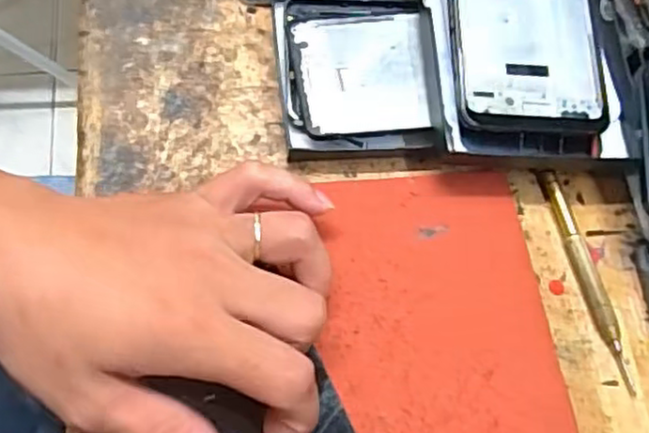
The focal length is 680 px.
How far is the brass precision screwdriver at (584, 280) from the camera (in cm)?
32.4
